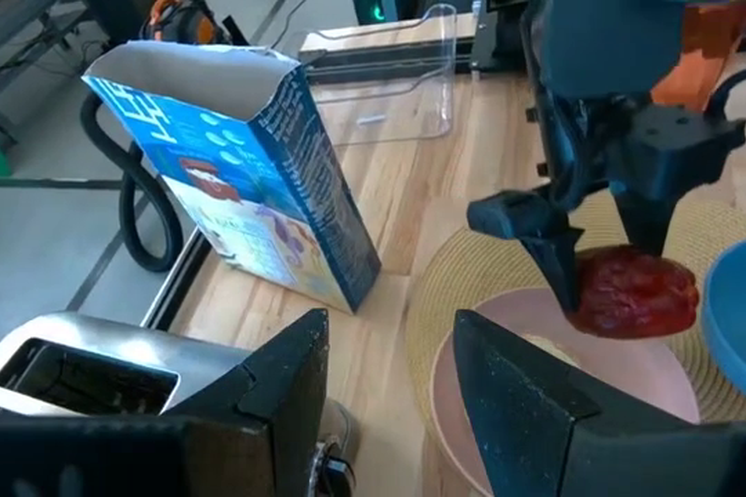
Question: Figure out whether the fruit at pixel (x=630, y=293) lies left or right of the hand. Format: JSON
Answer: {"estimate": "right"}

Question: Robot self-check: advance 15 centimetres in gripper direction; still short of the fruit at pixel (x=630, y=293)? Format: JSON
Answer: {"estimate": true}

